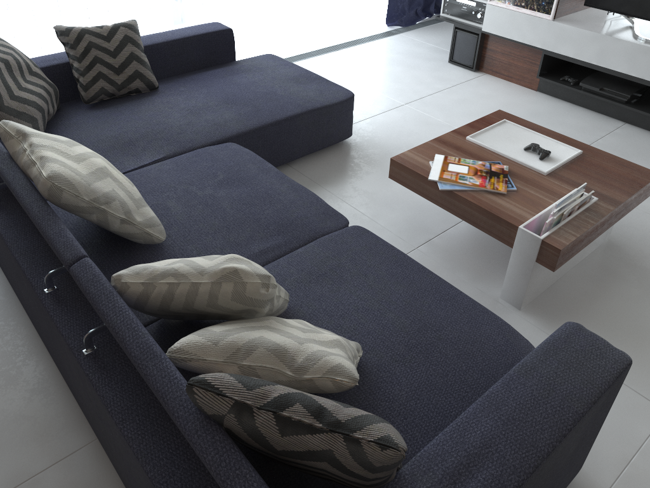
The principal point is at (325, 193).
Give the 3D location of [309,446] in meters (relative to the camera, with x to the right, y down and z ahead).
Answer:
(-0.03, 0.43, 0.96)

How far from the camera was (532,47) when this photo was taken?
378 centimetres

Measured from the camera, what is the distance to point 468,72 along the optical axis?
420 centimetres

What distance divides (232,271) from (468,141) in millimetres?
1560

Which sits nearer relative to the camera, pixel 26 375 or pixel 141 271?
pixel 141 271

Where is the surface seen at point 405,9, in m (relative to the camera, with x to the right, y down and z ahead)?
(0.74, -1.69, 5.12)

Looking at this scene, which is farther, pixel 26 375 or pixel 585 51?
pixel 585 51

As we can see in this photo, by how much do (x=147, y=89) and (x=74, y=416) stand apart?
1.73m

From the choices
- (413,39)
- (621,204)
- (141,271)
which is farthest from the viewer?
(413,39)

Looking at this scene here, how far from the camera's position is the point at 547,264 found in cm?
197

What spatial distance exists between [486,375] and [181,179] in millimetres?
1373

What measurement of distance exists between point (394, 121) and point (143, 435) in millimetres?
2620

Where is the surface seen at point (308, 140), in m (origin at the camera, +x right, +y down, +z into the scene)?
(-0.09, -0.28, 2.98)

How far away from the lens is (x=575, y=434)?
1208 mm

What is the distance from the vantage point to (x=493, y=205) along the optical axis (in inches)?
83.4

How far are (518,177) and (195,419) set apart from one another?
1695 mm

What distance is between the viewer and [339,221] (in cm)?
210

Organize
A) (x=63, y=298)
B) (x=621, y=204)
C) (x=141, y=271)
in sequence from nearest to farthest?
(x=141, y=271) → (x=63, y=298) → (x=621, y=204)

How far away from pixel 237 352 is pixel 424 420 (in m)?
0.52

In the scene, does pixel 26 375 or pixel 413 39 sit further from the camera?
pixel 413 39

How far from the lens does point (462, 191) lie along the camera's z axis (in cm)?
220

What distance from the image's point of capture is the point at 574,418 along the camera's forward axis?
1175 millimetres

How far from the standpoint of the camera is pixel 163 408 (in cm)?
124
